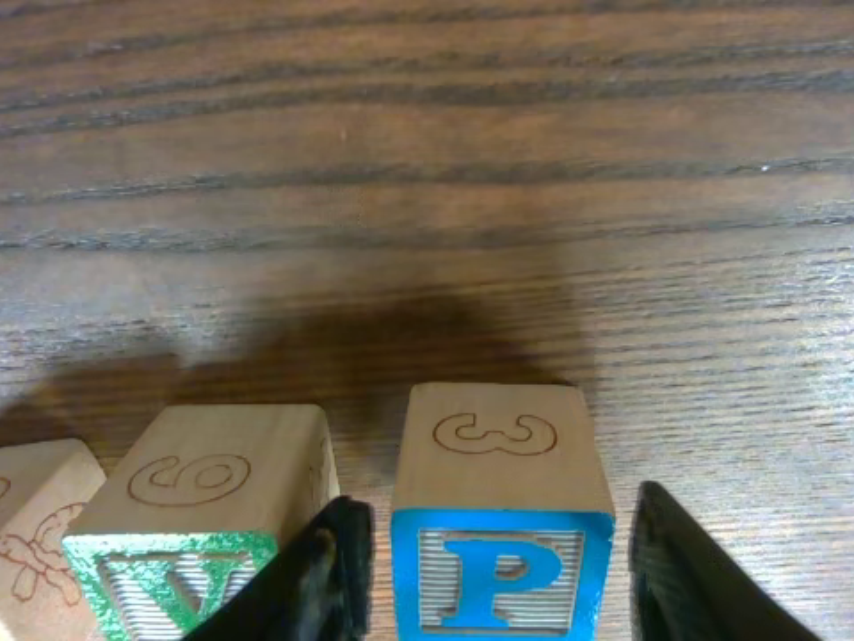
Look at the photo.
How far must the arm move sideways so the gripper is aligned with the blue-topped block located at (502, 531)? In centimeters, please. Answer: 0.4 to the right
